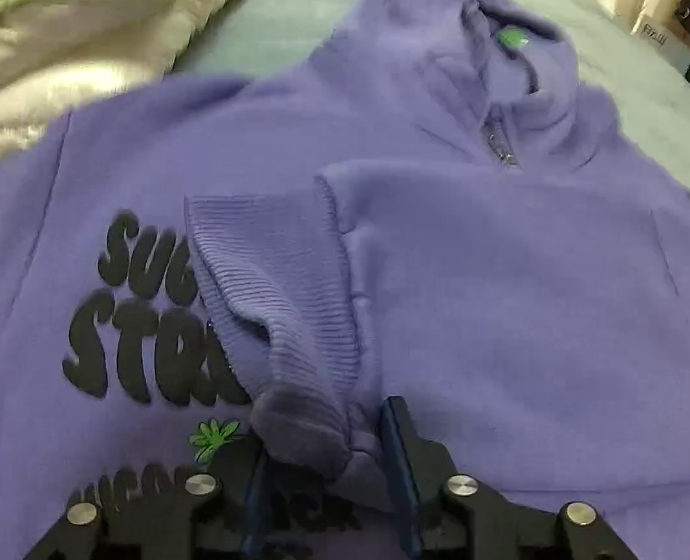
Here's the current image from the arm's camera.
> Farther one, the purple hoodie at (521, 275) or the ribbed cuff at (276, 294)?
purple hoodie
> Camera distance of the surface at (388, 524), in millimetres?
97
> Okay, the surface at (383, 258) versus the surface at (229, 315): which one's closer to the camera?
surface at (229, 315)
> How far is the surface at (435, 475) away from the purple hoodie at (521, 275), in millimetres?
95
